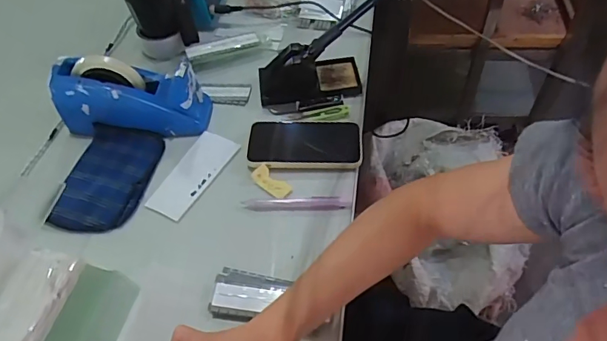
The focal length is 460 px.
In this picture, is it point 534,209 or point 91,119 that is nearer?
point 534,209

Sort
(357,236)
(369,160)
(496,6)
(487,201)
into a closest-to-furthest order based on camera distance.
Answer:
(487,201) → (357,236) → (369,160) → (496,6)

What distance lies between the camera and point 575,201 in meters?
0.291

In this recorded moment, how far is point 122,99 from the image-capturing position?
0.657 meters

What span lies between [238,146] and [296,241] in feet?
0.575

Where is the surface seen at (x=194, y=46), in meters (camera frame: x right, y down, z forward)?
(-0.189, -0.216, 0.791)

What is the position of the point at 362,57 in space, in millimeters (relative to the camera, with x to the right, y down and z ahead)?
(106, -203, 816)

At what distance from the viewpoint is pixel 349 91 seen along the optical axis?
28.88 inches

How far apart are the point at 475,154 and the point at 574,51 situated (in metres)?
0.623

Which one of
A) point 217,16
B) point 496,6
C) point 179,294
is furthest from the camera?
point 496,6

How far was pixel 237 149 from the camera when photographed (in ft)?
2.195

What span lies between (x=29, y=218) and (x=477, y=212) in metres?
0.570

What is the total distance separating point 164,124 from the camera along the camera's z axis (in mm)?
685

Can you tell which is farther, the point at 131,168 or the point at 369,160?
the point at 369,160

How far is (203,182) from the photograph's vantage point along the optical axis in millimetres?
648

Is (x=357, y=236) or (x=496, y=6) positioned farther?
(x=496, y=6)

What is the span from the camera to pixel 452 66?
61.86 inches

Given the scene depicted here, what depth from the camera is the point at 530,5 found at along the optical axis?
1.566 meters

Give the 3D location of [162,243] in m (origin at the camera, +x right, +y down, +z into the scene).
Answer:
(-0.178, 0.092, 0.587)

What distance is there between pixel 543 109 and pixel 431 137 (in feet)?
2.132

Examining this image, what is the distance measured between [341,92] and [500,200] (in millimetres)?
388

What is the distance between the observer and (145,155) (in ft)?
2.216

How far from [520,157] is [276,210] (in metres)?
0.335
